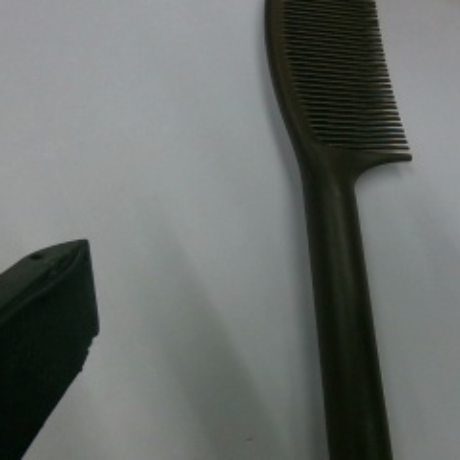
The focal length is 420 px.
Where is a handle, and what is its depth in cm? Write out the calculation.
Location: (347, 351)
Edge pixels: (317, 317), (370, 311)
Apparent size = √((370 - 317)² + (317 - 311)²) = 53 px
Real size ≈ 1.8 cm
Depth = focal length · real size / apparent size = 420 · 1.8 / 53 = 14.3 cm
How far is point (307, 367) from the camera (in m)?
0.142
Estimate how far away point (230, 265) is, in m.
0.149
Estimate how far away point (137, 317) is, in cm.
14.1
